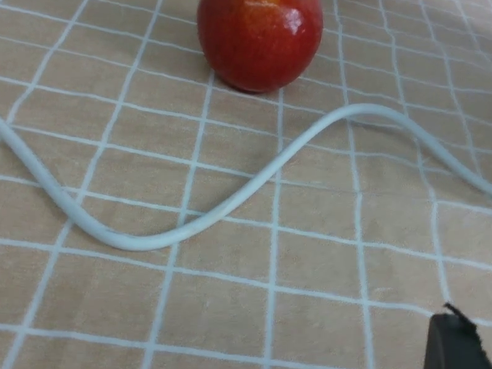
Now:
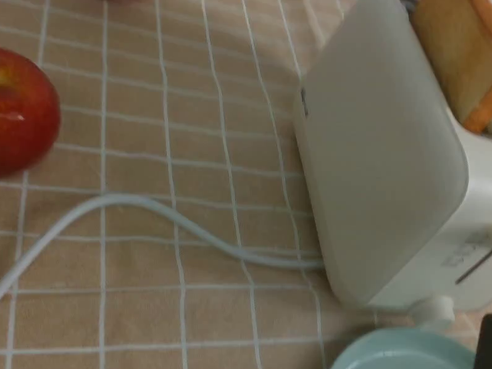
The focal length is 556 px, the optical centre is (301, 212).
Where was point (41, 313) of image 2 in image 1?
[301, 202]
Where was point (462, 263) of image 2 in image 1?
out of view
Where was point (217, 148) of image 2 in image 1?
[448, 99]
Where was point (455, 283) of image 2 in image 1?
out of view
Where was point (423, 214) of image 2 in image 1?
out of view
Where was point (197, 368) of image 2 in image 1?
[456, 281]
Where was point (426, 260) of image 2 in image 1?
out of view
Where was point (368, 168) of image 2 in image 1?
out of view
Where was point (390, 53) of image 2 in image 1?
out of view
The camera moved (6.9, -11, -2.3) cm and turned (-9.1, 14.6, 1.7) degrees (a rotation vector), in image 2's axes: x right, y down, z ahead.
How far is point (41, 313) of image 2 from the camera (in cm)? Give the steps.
Same point in image 1: (301, 202)
Lens distortion: small
Corrected for the turn = (301, 202) rotated by (9.1, -14.6, -1.7) degrees = (153, 113)
Disparity in y = 113 - 313 = -200 px
Pixels from centre = 113 - 212 = -99 px
Depth = (focal length * move down - pixels from centre * move ahead) / disparity = (556 * (-11) - (-99) * (-2.3)) / (-200) = (-6116 - 227.7) / (-200) = -6343.7 / (-200) = 31.7 cm
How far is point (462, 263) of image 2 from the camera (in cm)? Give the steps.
Same point in image 1: out of view, so can't triangulate
Estimated depth ~ 34.2 cm
